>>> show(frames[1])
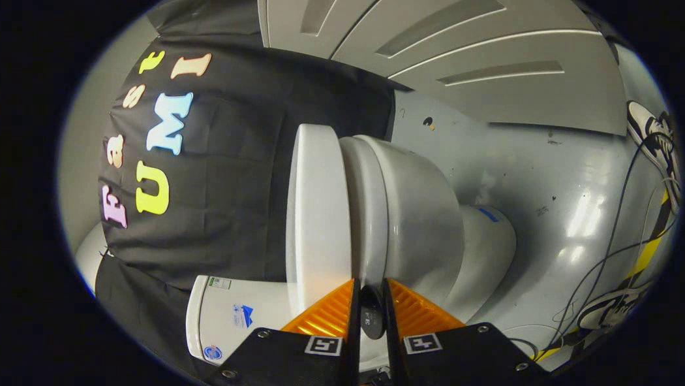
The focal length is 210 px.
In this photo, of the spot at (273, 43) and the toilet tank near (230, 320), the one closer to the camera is the spot at (273, 43).
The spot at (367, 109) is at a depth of 952 millimetres.
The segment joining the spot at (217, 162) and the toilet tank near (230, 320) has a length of 795 millimetres.
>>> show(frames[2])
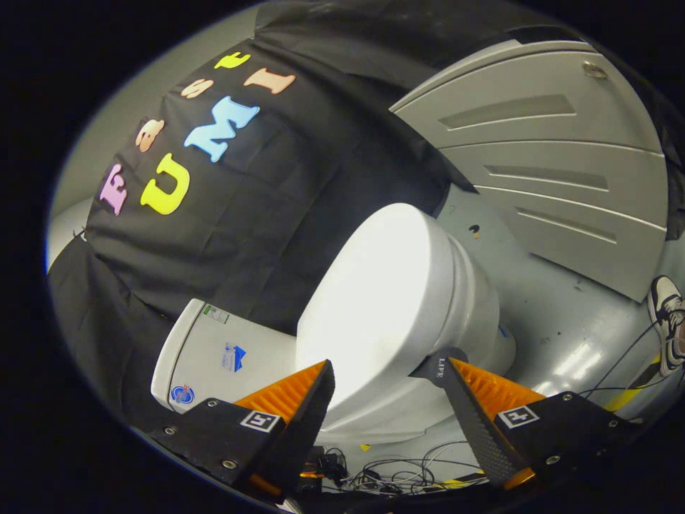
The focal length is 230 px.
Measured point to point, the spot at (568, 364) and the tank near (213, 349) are 706 millimetres apart.
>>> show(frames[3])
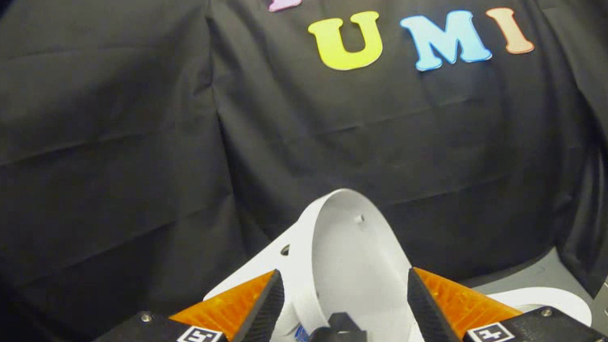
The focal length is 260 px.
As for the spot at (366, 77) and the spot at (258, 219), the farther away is the spot at (258, 219).
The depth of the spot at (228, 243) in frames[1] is 958 millimetres.
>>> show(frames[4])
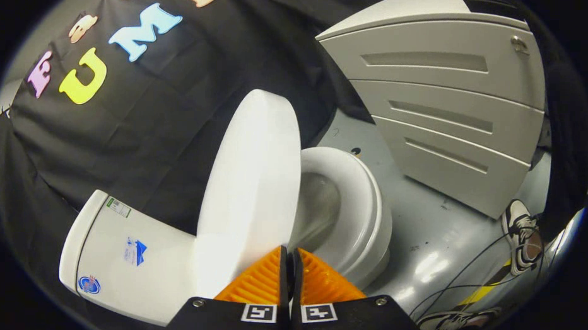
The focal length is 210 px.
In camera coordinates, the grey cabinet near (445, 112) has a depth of 230 millimetres.
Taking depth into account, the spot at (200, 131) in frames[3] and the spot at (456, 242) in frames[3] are 1204 millimetres apart.
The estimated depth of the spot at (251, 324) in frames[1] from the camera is 318 millimetres.
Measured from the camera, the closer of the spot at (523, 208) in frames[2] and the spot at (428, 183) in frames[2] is the spot at (523, 208) in frames[2].
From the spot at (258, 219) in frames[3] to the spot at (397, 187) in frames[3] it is 635 millimetres.
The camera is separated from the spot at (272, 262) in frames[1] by 1026 millimetres.
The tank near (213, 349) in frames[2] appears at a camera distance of 359 millimetres.
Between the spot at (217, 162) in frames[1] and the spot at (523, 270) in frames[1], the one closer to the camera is the spot at (523, 270) in frames[1].
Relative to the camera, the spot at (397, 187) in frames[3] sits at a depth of 985 millimetres.
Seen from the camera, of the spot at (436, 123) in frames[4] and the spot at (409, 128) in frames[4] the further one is the spot at (409, 128) in frames[4].
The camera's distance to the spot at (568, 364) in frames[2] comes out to 251 millimetres.
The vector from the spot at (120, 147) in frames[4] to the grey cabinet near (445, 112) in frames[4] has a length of 1137 millimetres.
